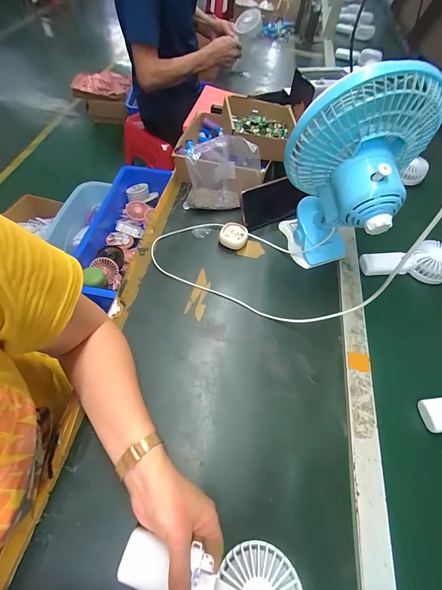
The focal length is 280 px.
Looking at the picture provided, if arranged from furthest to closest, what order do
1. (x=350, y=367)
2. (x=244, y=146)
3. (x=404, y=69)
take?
(x=244, y=146), (x=350, y=367), (x=404, y=69)

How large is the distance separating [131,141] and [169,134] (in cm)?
20.2

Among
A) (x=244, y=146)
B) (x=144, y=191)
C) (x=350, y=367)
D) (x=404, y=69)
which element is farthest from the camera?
(x=144, y=191)

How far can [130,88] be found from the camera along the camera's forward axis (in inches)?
68.87

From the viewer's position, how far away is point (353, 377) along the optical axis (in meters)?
0.435

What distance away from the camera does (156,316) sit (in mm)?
465

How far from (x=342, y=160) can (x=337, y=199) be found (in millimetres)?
57

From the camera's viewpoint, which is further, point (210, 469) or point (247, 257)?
point (247, 257)

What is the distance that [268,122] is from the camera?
64.2 cm

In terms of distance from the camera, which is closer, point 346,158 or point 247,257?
point 346,158

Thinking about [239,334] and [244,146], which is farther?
[244,146]

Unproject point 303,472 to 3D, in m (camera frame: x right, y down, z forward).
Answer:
(0.108, 0.233, 0.364)

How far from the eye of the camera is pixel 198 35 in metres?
0.971

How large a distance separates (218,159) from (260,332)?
373mm

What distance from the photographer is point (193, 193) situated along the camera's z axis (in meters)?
0.590

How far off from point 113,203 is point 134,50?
0.465 metres

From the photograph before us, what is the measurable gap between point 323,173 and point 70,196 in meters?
1.087

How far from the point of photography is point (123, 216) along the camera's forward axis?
3.310 feet

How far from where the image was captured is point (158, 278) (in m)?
0.514

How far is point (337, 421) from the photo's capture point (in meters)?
0.399

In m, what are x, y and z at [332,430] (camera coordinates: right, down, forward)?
(0.157, 0.192, 0.392)

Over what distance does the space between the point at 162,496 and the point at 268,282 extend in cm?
39.6

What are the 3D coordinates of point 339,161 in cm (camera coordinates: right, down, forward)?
(16.7, -18.8, 39.1)
